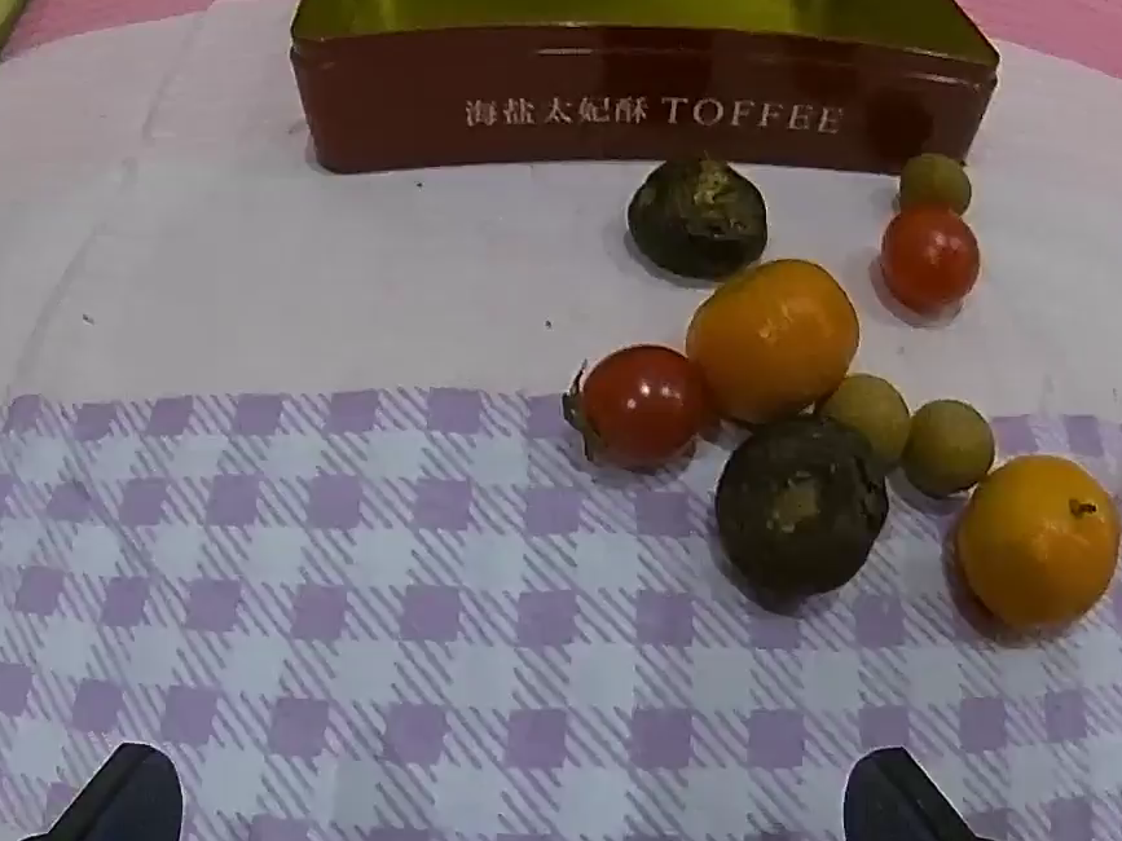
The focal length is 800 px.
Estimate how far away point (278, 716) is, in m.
0.163
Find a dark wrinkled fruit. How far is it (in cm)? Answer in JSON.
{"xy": [698, 218], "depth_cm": 20.0}
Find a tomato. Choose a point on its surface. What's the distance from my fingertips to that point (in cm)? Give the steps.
Where the fingertips would meet: at (512, 726), depth ≈ 13.1 cm
Tomato: at (639, 410), depth ≈ 17.0 cm
Ahead = object depth − fingertip depth = 17.0 − 13.1 = 3.9 cm
Right of the fingertips ≈ 2.7 cm
Down from the fingertips ≈ -5.8 cm
Total distance = √(ahead² + right² + down²) = √(3.9² + 2.7² + (-5.8)²) = 7.5 cm
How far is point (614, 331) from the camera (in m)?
0.208
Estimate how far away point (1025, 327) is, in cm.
20.7
